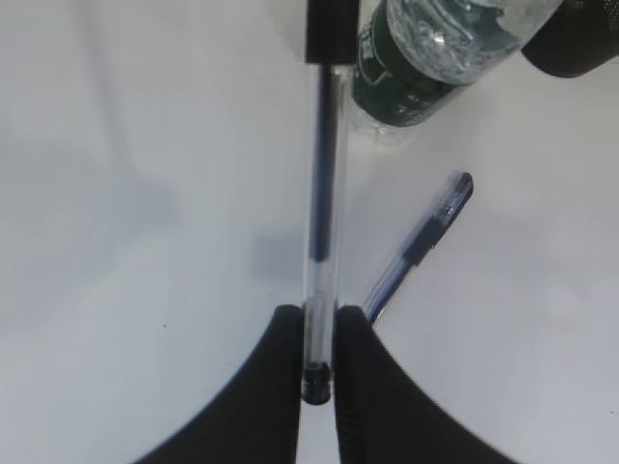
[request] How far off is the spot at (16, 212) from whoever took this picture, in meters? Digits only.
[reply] 0.234
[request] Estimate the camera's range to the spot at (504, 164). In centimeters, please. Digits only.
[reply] 30.9
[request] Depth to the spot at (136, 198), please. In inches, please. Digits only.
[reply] 9.8
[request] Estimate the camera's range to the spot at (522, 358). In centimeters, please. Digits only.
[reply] 29.0
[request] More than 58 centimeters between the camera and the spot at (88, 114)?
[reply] no
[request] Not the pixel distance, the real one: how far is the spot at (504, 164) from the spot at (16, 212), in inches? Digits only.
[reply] 11.0
